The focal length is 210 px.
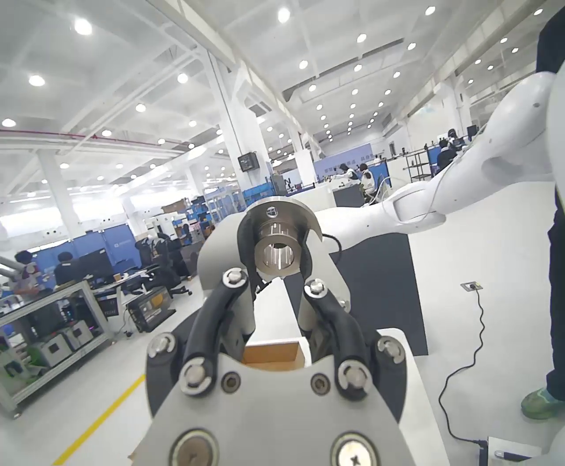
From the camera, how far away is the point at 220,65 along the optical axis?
3.98m

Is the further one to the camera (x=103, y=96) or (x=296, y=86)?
(x=296, y=86)

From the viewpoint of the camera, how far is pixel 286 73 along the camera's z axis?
5.09 m

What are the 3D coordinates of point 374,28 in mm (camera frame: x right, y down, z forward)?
(2129, -4473, 4206)

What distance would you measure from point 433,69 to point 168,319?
30.550 ft

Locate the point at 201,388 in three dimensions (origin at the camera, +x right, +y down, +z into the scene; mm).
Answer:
(-20, 41, 56)

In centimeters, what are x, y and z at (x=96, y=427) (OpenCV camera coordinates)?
(-132.3, 141.7, 138.9)

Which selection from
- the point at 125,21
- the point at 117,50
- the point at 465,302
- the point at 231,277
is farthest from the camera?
the point at 117,50

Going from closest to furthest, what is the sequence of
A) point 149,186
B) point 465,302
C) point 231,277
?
point 231,277 < point 465,302 < point 149,186

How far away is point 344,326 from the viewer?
0.07m

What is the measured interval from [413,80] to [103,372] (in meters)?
9.62

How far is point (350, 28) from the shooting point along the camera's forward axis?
409.6cm

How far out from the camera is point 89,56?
128.26 inches

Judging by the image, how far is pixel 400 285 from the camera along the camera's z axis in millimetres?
1129

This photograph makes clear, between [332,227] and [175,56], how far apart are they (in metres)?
5.09

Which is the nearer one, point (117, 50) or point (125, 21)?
point (125, 21)

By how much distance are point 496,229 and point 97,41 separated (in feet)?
21.21

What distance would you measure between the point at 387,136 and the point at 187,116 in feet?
20.35

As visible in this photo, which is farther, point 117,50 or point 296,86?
point 296,86

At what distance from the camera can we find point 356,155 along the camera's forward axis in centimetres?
639.4

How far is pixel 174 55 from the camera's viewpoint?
3.74m

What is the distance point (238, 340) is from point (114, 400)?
242.0 cm

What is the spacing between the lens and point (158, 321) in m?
2.82
